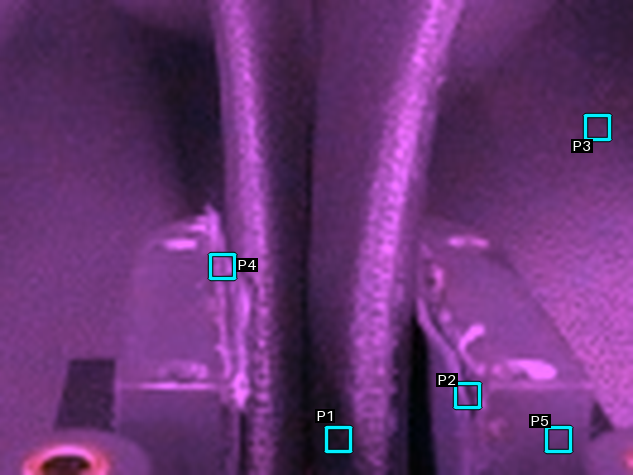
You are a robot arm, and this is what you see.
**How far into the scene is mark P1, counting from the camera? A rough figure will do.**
approximately 9 cm

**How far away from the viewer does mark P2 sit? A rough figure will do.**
approximately 8 cm

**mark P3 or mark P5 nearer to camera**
mark P5

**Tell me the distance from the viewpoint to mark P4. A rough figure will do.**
approximately 9 cm

